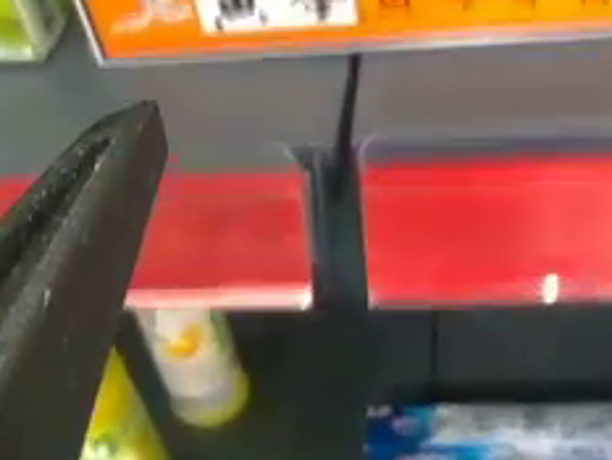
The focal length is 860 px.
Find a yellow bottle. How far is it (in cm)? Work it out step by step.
Pixel: (187, 335)
Edges: (161, 374), (232, 347)
Size in pixels = sqrt((232 - 161)^2 + (374 - 347)^2) = 76 px
Physical size ≈ 5.2 cm
Depth = focal length * physical size / size in pixels = 860 * 5.2 / 76 = 58.8 cm
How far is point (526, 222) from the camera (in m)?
0.239
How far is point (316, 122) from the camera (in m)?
0.243
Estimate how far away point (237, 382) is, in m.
0.630
